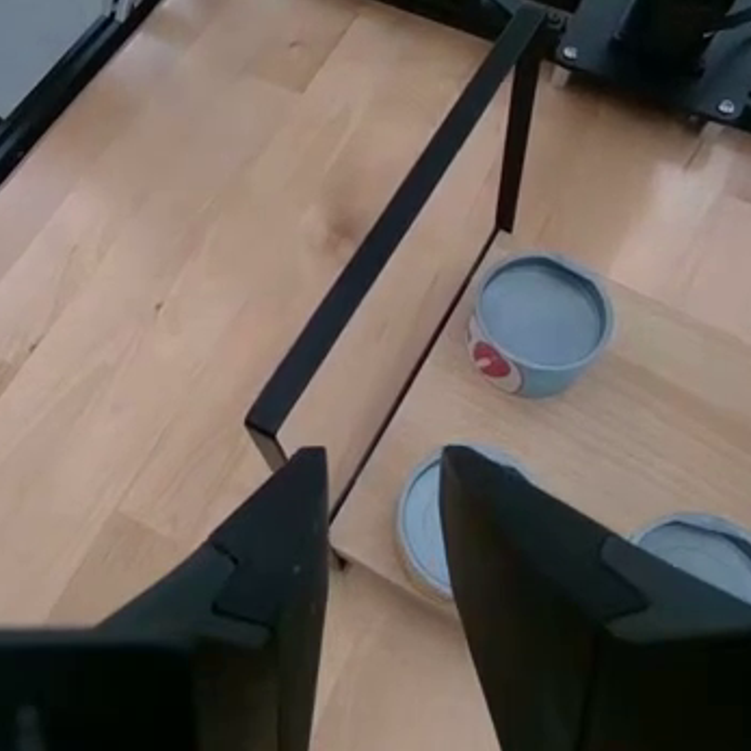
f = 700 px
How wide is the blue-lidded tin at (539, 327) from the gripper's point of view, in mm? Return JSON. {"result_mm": 61}
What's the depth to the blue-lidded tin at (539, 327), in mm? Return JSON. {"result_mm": 331}
